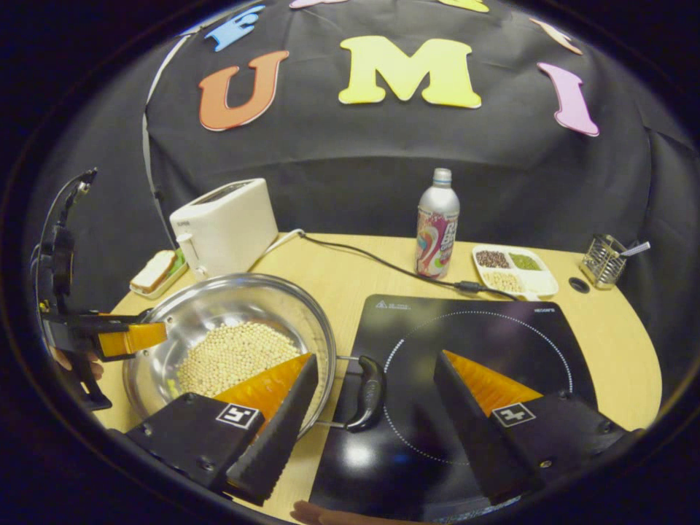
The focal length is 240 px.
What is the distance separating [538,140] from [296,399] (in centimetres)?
73.7

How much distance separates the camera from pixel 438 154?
0.503 metres

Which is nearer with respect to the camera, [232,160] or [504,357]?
[504,357]

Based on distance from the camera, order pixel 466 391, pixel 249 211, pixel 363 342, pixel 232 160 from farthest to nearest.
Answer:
pixel 232 160 → pixel 249 211 → pixel 363 342 → pixel 466 391

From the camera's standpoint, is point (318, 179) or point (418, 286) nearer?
point (418, 286)

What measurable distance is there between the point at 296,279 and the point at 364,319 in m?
0.200

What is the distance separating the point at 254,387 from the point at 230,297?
0.233m

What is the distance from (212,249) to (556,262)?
0.714m

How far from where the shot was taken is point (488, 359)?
0.192 meters

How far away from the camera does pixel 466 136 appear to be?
45.4 centimetres

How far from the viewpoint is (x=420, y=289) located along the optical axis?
0.379m

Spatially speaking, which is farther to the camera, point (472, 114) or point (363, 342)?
point (472, 114)

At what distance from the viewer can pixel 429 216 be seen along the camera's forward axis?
341 millimetres

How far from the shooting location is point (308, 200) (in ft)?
2.129

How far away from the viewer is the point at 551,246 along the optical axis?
0.548 meters

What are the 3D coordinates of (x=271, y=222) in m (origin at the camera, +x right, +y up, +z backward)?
(-0.188, 0.109, -0.536)

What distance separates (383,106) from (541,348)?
628 millimetres

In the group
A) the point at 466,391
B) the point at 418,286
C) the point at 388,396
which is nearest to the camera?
the point at 466,391

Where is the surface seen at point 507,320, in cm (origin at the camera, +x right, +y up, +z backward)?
(18.9, -7.9, -23.2)

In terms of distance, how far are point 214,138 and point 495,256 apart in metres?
0.857

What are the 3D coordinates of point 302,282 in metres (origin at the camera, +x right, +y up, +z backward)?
(-0.086, -0.040, -0.417)

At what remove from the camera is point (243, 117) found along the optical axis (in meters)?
0.505

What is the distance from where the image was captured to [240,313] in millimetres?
300
